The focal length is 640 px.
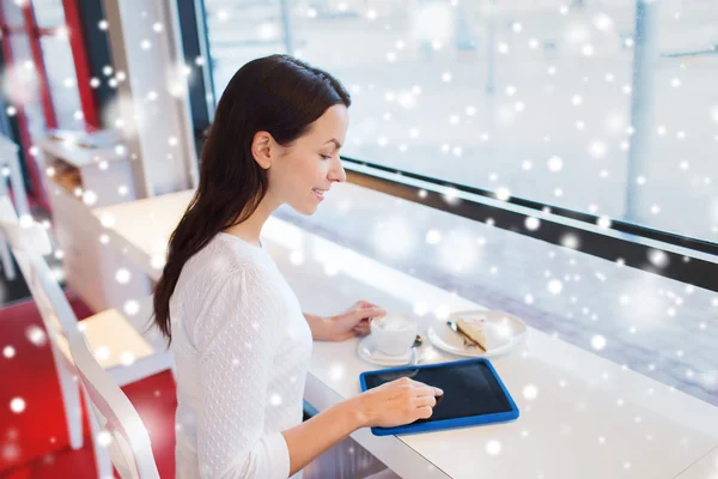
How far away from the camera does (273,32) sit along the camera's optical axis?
229cm

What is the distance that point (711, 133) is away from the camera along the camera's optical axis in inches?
45.5

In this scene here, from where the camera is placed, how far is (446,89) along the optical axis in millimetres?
1733

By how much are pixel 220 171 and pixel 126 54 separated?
1.58 meters

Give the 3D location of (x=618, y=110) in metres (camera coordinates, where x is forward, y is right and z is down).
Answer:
(1.30, 0.52, -0.26)

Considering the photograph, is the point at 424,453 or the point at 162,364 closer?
the point at 424,453

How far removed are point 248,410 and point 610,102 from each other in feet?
3.11

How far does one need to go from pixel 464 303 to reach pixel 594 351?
0.30 metres

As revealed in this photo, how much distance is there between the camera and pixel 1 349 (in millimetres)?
2680

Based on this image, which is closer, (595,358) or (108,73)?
(595,358)

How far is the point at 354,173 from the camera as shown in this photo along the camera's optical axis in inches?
76.0

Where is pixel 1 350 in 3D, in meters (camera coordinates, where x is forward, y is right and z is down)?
(2.67, -1.49, 0.46)

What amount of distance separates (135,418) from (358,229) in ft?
4.73

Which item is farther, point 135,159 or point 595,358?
point 135,159

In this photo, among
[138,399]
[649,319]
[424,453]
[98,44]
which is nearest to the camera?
[424,453]

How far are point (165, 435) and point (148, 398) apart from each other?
270 mm

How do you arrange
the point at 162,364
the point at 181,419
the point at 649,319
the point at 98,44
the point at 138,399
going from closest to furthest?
the point at 181,419, the point at 649,319, the point at 162,364, the point at 138,399, the point at 98,44

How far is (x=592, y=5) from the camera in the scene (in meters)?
1.29

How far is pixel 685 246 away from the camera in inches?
45.2

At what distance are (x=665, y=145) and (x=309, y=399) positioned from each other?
83cm

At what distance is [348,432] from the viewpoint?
919 millimetres

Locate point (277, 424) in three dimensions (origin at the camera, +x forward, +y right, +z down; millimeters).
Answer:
(1016, -130, 293)

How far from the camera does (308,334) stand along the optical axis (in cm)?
104
